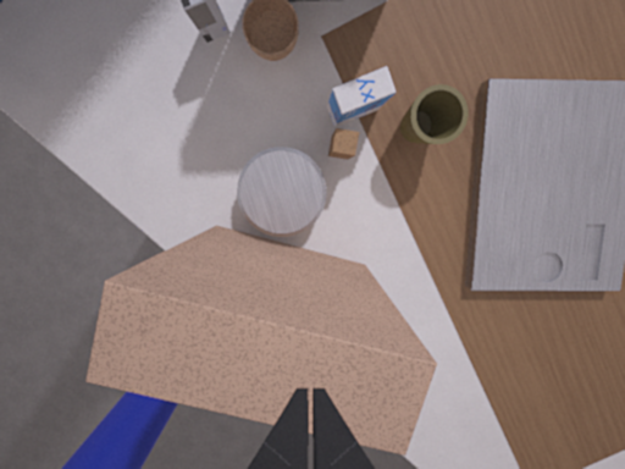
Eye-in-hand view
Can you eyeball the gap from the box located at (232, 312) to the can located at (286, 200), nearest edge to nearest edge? 0.9 centimetres
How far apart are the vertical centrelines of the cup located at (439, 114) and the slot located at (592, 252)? 22.4 centimetres
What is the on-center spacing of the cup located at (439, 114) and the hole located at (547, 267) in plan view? 20.0 centimetres
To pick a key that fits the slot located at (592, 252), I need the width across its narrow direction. 2.0 centimetres
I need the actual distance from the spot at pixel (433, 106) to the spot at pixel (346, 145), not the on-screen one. 9.8 centimetres
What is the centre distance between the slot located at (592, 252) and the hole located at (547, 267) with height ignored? 4.8 centimetres
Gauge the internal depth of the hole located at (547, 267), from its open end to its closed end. 0.4 centimetres
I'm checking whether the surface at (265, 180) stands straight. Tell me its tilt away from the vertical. 90°
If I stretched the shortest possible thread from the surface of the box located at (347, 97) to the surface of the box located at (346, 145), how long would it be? 0.9 centimetres
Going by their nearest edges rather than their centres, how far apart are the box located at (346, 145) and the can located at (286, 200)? 1.5 centimetres
